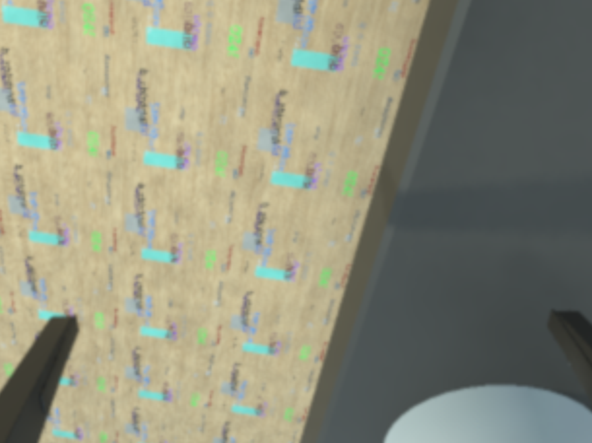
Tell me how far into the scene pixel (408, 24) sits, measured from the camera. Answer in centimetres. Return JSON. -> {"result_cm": 105.5}
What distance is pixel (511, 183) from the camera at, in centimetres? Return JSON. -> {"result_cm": 15.7}
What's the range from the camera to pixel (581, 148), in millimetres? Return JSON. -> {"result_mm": 150}
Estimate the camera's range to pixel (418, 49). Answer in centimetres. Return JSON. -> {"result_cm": 15.9}
